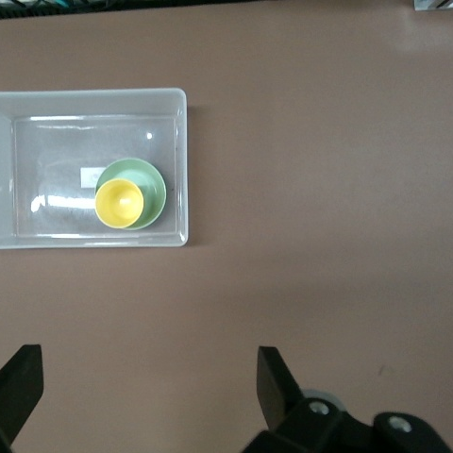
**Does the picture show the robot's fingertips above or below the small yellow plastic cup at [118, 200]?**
In the picture, the robot's fingertips are below the small yellow plastic cup at [118, 200].

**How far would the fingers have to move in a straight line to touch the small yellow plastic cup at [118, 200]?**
Distance is 43.0 cm.

